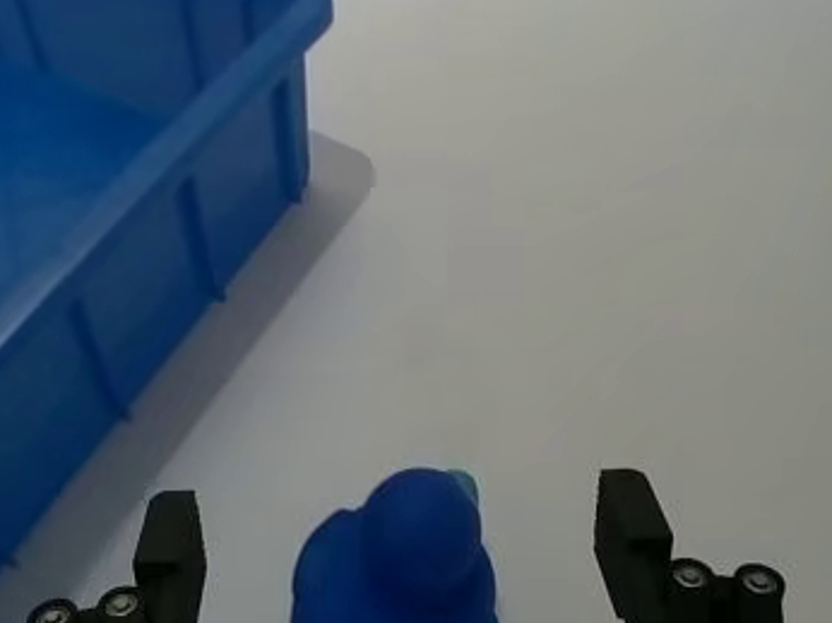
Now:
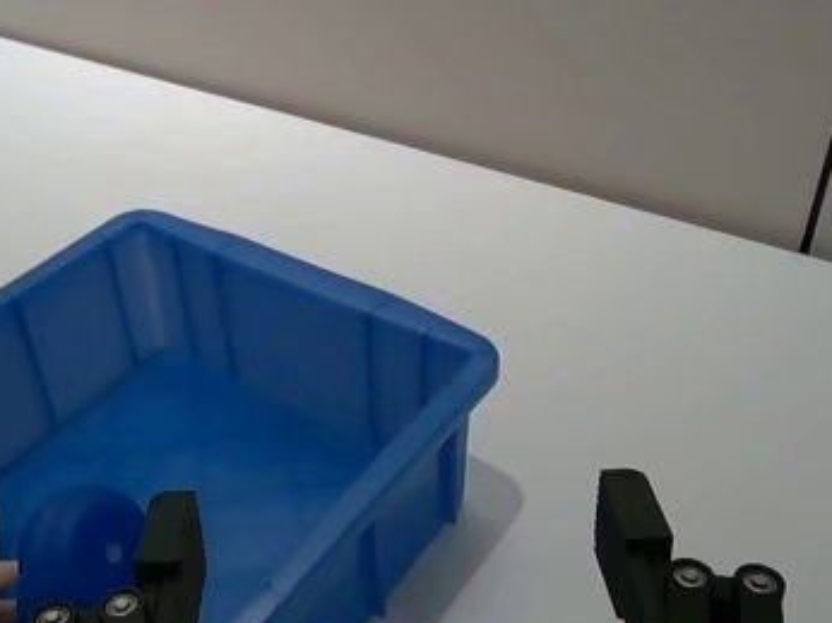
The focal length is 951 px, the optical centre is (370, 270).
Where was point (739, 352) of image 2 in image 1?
[608, 14]
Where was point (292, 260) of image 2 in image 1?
out of view
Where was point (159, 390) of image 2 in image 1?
out of view
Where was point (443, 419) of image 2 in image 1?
[269, 61]
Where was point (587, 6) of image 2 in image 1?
out of view
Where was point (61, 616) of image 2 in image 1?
on the gripper
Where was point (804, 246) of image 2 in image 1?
out of view
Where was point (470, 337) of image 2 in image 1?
out of view
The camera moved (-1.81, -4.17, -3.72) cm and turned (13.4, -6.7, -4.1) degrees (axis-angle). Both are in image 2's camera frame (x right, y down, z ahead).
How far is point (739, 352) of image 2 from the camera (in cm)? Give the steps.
Match in image 1: (608, 14)
Lens distortion: small
With the camera's turn undone = (608, 14) rotated by (-13.4, 6.7, 4.1) degrees = (731, 259)
Parallax in y = 259 − 352 = -93 px
Pixels from centre = 259 − 270 = -11 px
Depth = (focal length × move down − pixels from centre × move ahead) / parallax = (951 × (-4.17) − (-11) × (-3.72)) / (-93) = (-3965.67 − 40.92) / (-93) = -4006.59 / (-93) = 43.1 cm
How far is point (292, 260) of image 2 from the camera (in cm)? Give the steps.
Match in image 1: out of view, so can't triangulate
Estimated depth ≈ 36.7 cm
